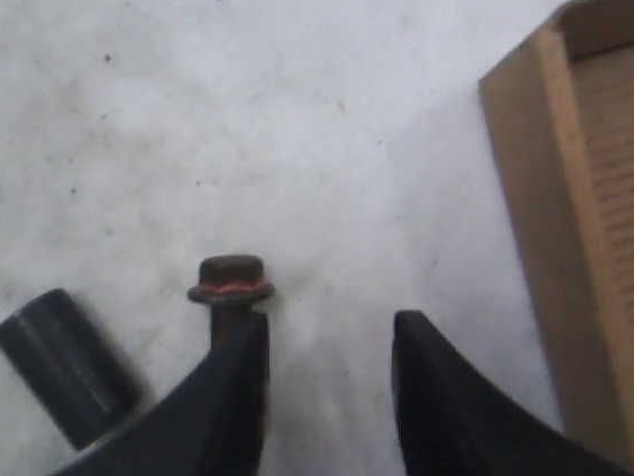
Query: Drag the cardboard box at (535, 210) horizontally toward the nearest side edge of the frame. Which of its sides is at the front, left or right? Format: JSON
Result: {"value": "right"}
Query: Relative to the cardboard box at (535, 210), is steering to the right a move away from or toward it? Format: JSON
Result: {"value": "toward"}
